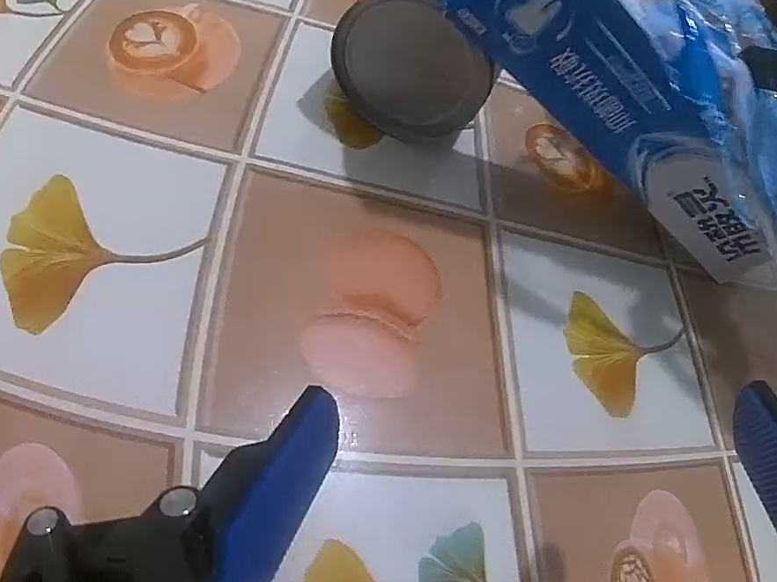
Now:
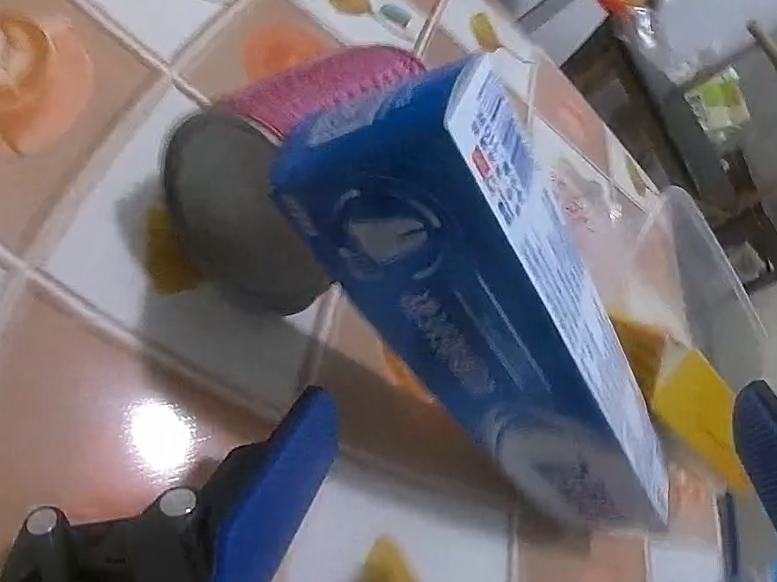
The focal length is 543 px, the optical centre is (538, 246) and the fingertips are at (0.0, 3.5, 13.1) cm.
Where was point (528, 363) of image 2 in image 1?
[650, 89]
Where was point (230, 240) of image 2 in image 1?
[400, 93]
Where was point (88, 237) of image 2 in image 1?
[283, 128]
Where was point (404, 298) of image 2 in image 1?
[553, 59]
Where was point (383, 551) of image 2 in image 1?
[580, 303]
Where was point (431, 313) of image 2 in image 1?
[574, 66]
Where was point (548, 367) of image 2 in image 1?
[662, 87]
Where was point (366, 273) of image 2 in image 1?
[524, 48]
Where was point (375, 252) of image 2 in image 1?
[529, 27]
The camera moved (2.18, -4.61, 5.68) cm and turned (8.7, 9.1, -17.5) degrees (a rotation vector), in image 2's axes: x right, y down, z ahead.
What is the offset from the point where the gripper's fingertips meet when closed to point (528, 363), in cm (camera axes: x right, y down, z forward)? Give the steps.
Same point in image 1: (650, 89)
Lens distortion: small
Corrected for the turn = (650, 89) rotated by (-8.7, -9.1, 17.5) degrees = (589, 203)
Disparity in y = 203 - 363 = -160 px
Pixels from centre = 203 - 246 = -43 px
Depth = (focal length × move down - pixels from centre × move ahead) / disparity = (543 × (-4.61) - (-43) × 5.68) / (-160) = (-2503.23 - (-244.24)) / (-160) = -2258.99 / (-160) = 14.1 cm
Right of the camera = (x - centre x) × depth / focal length = (528 - 538) × 14.1 / 543 = -0.3 cm
Down from the camera = (y - centre y) × depth / focal length = (363 - 246) × 14.1 / 543 = 3.0 cm
Offset = (right, down, depth) - fingertips = (-0.3, 3.0, 14.1) - (0.0, 3.5, 13.1) = (-0.3, -0.5, 1.0) cm
If I closed now, would that point be between the fingertips? maybe
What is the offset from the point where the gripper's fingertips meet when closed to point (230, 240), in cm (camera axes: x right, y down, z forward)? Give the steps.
Same point in image 1: (400, 93)
Lens distortion: too large to triangulate
Depth by eye ≈ 13.8 cm
Right of the camera ≈ -8.9 cm
Down from the camera ≈ -0.2 cm
Offset = (right, down, depth) - fingertips = (-8.9, -0.2, 13.8) - (0.0, 3.5, 13.1) = (-8.9, -3.7, 0.7) cm
If I closed now, would that point be between the fingertips? no
